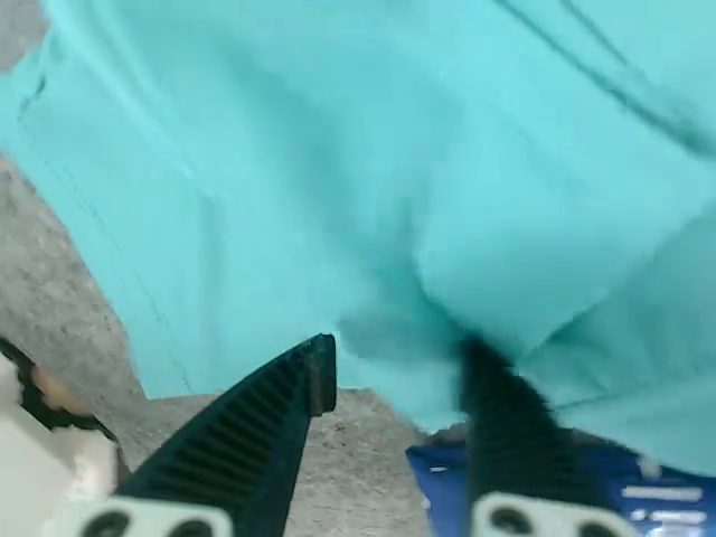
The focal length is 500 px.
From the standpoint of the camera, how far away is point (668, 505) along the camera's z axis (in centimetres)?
14.6

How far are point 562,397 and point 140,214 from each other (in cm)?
13.6

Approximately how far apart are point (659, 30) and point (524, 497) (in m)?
0.093

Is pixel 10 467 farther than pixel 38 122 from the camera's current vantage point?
Yes

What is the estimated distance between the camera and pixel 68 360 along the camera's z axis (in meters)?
0.214

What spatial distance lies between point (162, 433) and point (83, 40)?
16.2 cm

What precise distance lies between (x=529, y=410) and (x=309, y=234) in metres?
0.074

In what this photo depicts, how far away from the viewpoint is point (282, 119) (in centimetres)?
13.3

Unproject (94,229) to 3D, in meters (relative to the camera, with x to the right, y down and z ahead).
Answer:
(-0.092, -0.013, 0.170)

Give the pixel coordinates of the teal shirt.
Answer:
(391,145)

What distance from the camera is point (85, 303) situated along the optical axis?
192mm

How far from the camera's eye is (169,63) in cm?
13.2

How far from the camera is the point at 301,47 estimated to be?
121 mm

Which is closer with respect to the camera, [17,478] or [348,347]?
[348,347]

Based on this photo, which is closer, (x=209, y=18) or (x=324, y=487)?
(x=209, y=18)

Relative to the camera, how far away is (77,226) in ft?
0.560

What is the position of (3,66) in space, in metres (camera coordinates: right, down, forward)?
(-0.105, -0.058, 0.144)

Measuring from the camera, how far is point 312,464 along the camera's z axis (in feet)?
0.700
